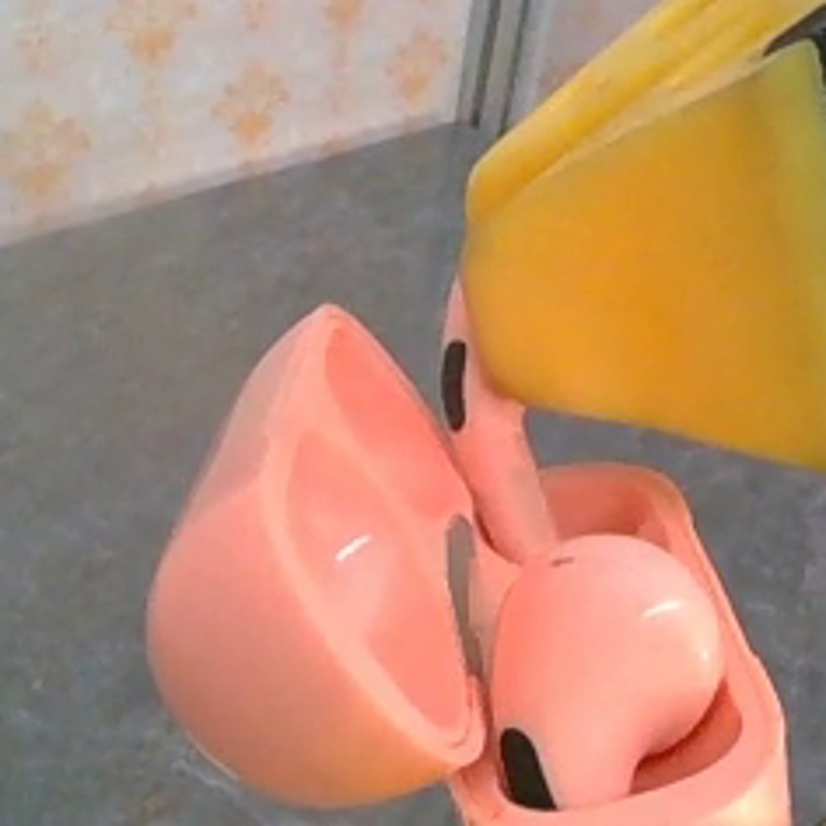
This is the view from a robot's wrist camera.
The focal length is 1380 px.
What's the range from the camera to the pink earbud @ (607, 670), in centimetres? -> That's 8.3 centimetres.
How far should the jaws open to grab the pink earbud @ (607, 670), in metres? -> My estimate is 0.014 metres.
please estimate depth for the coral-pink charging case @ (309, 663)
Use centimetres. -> I'd say 7.2 centimetres.
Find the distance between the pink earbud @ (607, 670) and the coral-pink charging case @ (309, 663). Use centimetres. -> roughly 1.9 centimetres
